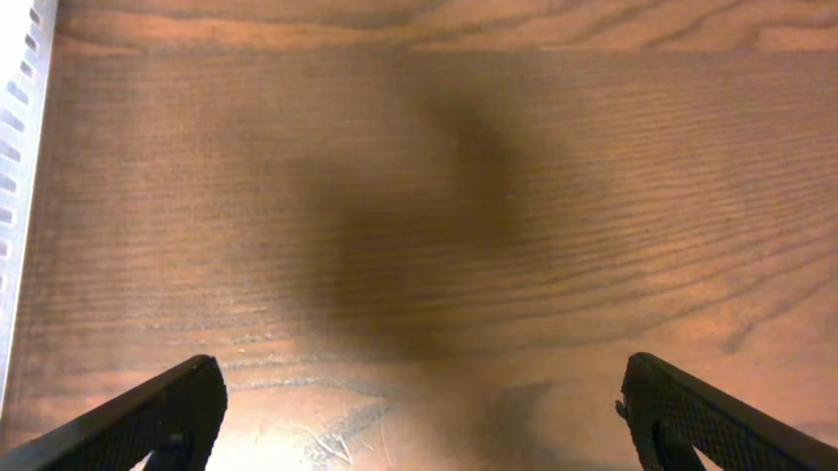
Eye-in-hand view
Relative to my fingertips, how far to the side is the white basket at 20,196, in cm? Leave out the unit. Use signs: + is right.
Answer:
-17.8
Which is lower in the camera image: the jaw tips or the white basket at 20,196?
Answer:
the jaw tips
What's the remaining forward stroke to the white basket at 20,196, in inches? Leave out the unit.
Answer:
4.1
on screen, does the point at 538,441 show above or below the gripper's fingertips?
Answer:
below
